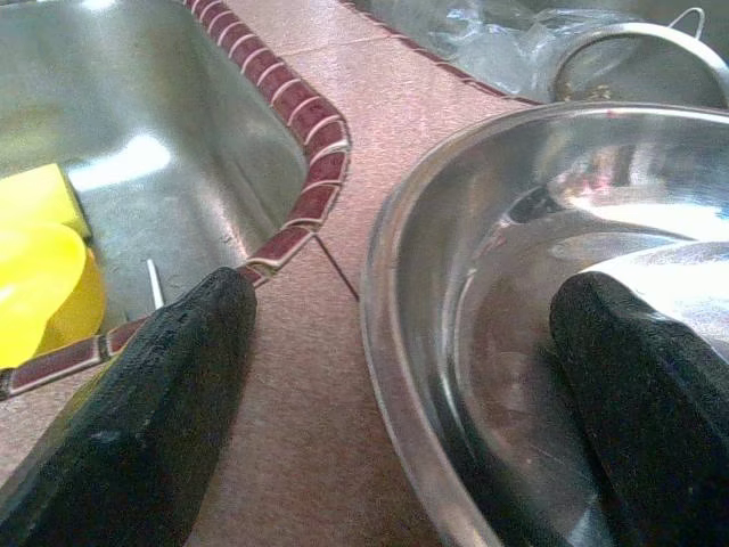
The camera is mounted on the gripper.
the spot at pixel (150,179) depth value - 0.378 m
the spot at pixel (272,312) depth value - 0.107 m
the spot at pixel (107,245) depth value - 0.344 m
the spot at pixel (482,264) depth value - 0.120 m
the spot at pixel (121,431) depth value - 0.056 m
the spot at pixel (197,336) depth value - 0.074 m
